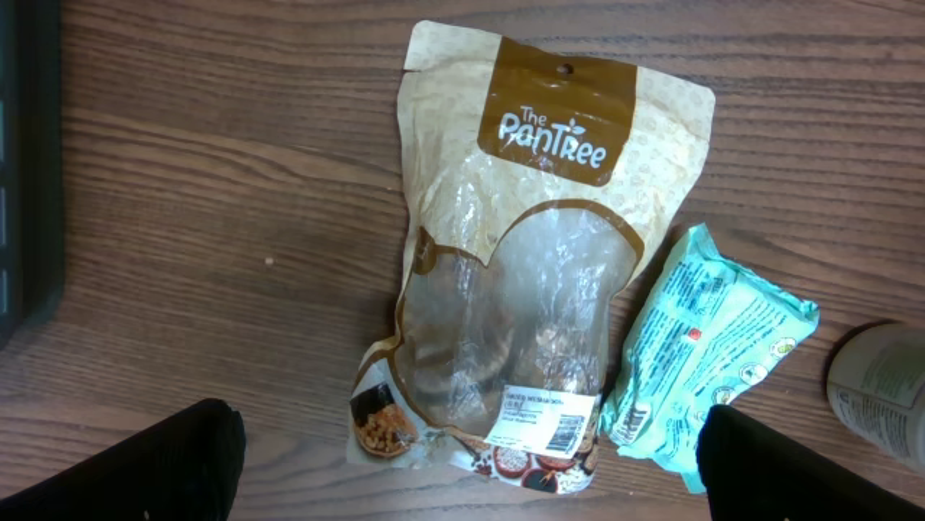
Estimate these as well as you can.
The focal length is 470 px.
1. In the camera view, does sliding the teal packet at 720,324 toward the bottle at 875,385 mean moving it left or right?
Right.
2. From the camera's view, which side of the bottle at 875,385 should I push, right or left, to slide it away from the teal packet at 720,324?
Left.
